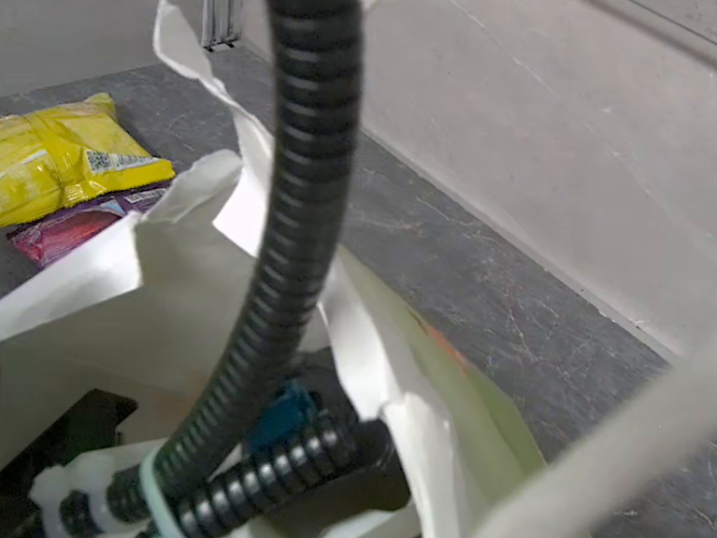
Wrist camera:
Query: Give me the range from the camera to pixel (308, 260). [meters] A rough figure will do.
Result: 0.09 m
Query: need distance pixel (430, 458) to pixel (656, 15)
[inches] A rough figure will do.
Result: 18 in
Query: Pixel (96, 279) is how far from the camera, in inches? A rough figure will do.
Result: 7 in
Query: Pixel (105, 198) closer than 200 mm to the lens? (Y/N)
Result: N
